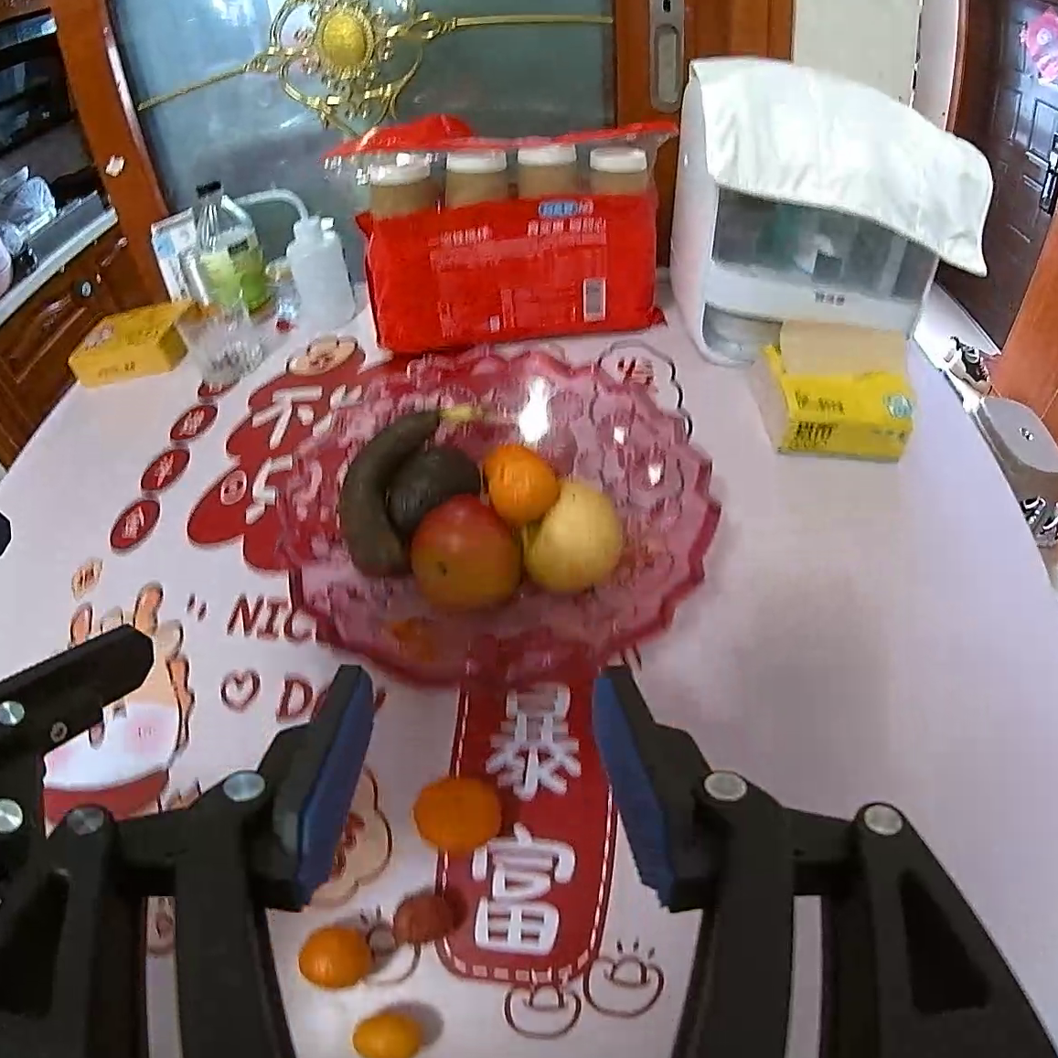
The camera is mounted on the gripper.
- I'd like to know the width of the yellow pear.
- Approx. 0.065 m.
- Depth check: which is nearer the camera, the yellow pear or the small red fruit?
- The small red fruit.
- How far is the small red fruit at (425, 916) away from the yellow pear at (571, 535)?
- Approx. 0.220 m.
